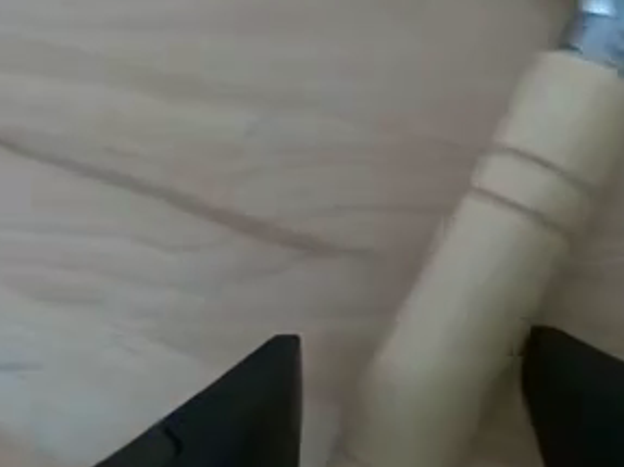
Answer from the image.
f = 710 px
Q1. Checking: how far is the spot at pixel (x=614, y=196) from my camera right now?
1. 6.0 centimeters 2. 10.3 centimeters
A1. 2. 10.3 centimeters

Q2. Checking: how far is the trowel at (x=557, y=181) from my camera right now?
1. 9.7 centimeters 2. 2.3 centimeters 3. 4.7 centimeters
A2. 1. 9.7 centimeters

Q3. Checking: how far is the spot at pixel (x=166, y=253) from my camera right now?
1. 12.3 centimeters 2. 20.8 centimeters 3. 4.3 centimeters 4. 7.3 centimeters
A3. 1. 12.3 centimeters

Q4. Checking: how far is the spot at pixel (x=148, y=418) from my camera right now?
1. 18.0 centimeters 2. 12.2 centimeters 3. 8.2 centimeters
A4. 2. 12.2 centimeters

Q5. Checking: how far is the spot at pixel (x=435, y=107) from my camera right now?
1. 11.2 centimeters 2. 5.2 centimeters
A5. 1. 11.2 centimeters

Q6. Checking: how far is the spot at pixel (x=66, y=346) from my camera right now?
1. 12.7 centimeters 2. 24.9 centimeters
A6. 1. 12.7 centimeters

Q7. How far is the spot at pixel (x=66, y=348) from where the picture was taken?
1. 19.4 centimeters 2. 12.7 centimeters
A7. 2. 12.7 centimeters

